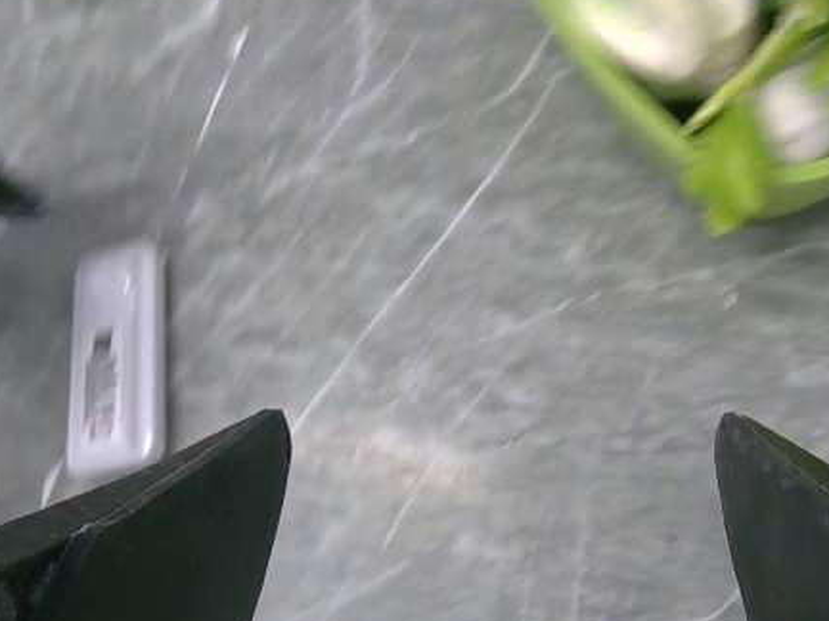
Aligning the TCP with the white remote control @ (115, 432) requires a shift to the left.
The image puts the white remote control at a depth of 0.385 m.
